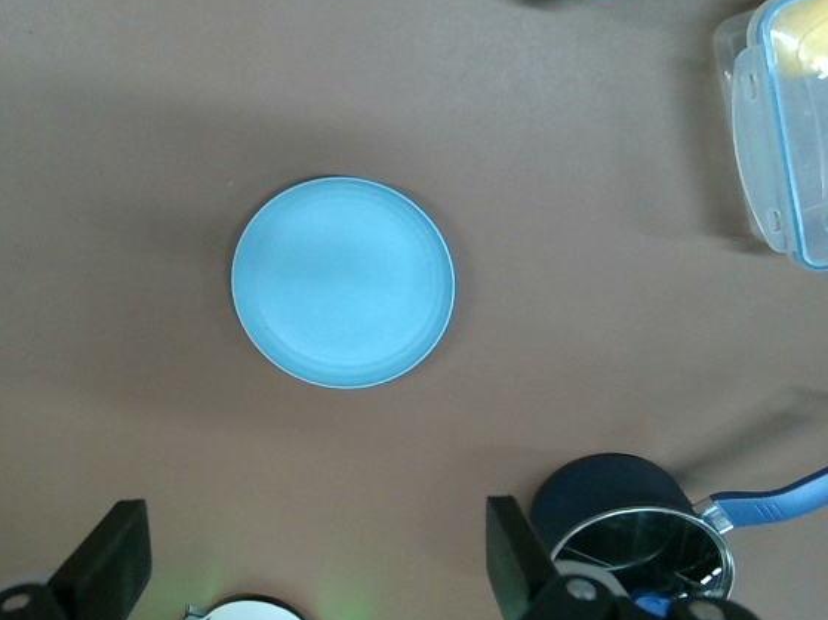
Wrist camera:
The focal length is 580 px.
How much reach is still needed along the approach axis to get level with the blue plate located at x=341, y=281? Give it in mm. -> 369
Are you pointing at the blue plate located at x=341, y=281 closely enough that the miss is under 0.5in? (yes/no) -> no
